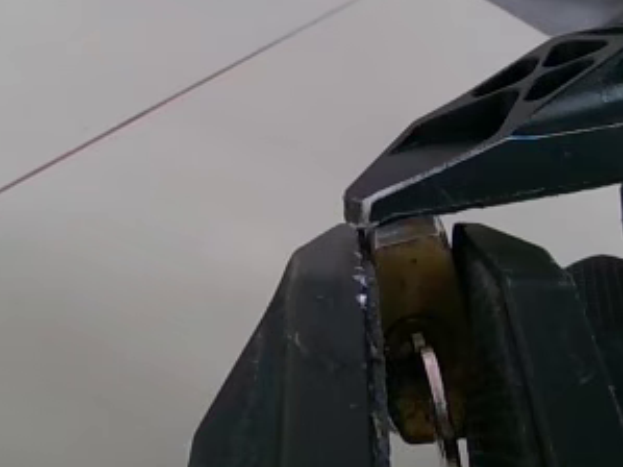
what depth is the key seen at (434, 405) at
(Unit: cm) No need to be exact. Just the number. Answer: 9
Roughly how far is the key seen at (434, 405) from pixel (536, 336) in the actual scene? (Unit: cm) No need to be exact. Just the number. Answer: 2
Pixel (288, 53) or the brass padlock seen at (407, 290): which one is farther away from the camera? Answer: pixel (288, 53)
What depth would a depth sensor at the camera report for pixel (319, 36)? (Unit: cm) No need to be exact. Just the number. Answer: 47
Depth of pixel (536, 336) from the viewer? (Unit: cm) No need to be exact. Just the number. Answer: 7
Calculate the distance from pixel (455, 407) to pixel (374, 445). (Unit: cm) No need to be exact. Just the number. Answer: 3
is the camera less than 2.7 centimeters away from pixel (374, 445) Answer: No.
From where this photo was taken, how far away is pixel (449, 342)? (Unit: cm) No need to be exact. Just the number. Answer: 9
